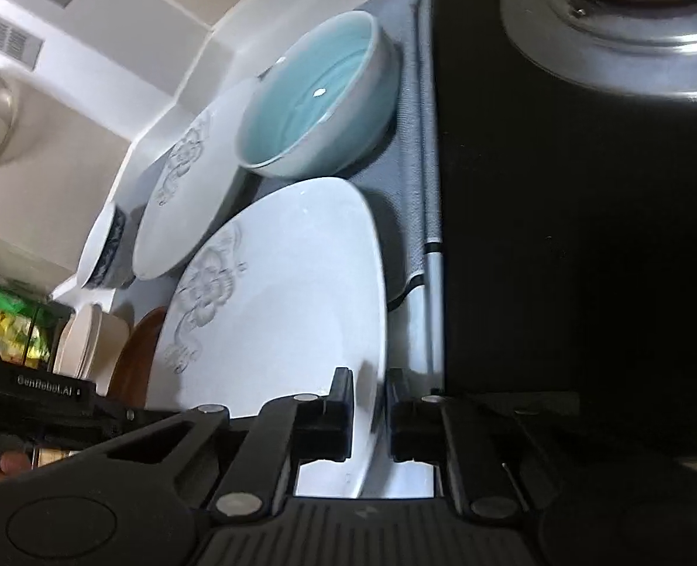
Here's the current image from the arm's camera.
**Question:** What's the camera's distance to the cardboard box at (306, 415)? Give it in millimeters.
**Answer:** I can't answer that: there isn't a cardboard box in the photo.

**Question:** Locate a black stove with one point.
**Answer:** (617, 234)

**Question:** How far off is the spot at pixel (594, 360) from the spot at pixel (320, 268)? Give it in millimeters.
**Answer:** 128 mm

